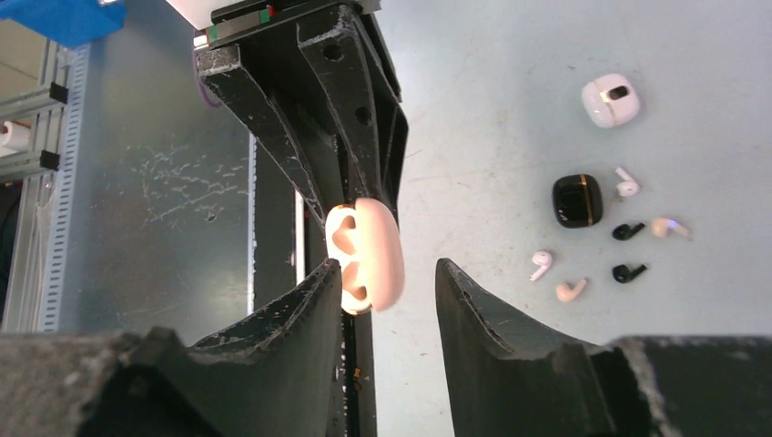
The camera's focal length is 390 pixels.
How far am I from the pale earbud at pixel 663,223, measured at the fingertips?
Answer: 33.4 cm
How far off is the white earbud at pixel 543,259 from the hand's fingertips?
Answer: 28.3 cm
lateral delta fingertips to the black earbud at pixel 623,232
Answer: right: 22.4 cm
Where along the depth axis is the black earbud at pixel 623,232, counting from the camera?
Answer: 37.2 cm
